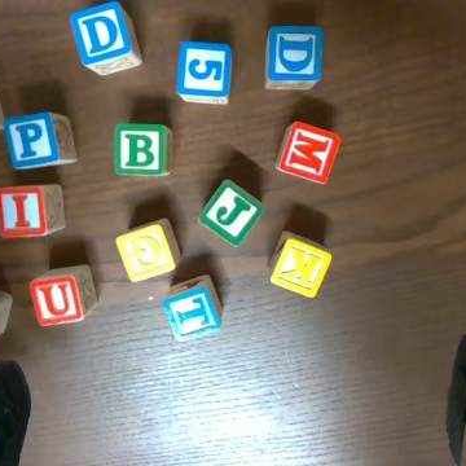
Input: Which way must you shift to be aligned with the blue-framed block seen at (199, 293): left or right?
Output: left
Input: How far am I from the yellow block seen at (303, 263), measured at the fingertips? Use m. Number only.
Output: 0.172
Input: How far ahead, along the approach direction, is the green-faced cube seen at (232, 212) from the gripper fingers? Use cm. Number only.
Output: 16.6
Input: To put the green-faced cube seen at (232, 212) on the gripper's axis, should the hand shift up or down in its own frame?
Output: down
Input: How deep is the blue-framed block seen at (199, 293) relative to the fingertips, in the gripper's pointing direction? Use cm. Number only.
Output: 15.2
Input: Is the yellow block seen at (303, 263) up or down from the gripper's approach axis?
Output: down
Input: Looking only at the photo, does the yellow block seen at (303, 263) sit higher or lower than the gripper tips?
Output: higher
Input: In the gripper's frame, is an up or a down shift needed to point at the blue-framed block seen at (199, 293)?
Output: down
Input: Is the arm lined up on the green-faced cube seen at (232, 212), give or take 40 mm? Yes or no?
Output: yes
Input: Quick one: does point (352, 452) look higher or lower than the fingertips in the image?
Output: lower
